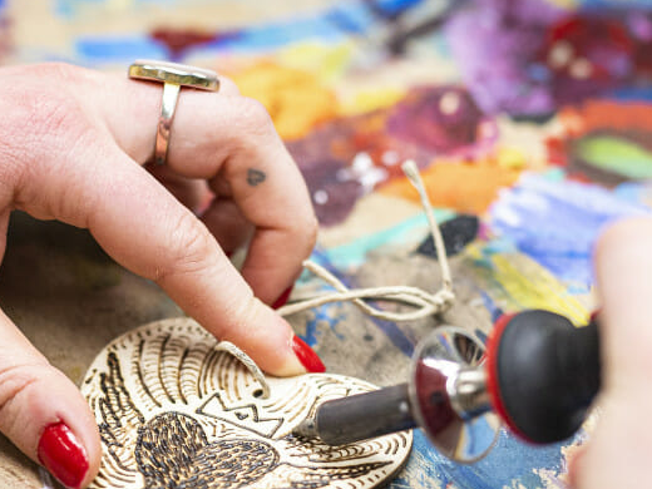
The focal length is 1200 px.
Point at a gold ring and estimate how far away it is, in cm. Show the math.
Position in the image: (171, 92)
Edges: (158, 163), (176, 63)
Size in pixels = √((176 - 158)² + (163 - 63)²) = 102 px
Physical size ≈ 2.6 cm
Distance from the camera = focal length × physical size / size in pixels = 1200 × 2.6 / 102 = 30.6 cm
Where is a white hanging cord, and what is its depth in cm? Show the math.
Position in the image: (390, 292)
Edges: (282, 315), (444, 245)
Size in pixels = √((444 - 282)² + (315 - 245)²) = 176 px
Physical size ≈ 4.9 cm
Distance from the camera = focal length × physical size / size in pixels = 1200 × 4.9 / 176 = 33.4 cm
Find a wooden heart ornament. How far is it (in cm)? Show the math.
Position in the image: (213, 443)
Edges: (99, 428), (400, 465)
Size in pixels = √((400 - 99)² + (465 - 428)²) = 303 px
Physical size ≈ 7.0 cm
Distance from the camera = focal length × physical size / size in pixels = 1200 × 7.0 / 303 = 27.7 cm
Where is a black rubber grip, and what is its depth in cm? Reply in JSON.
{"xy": [572, 362], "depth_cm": 22.6}
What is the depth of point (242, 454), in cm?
27.7
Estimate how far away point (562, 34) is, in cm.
43.2
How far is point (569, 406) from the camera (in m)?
0.229
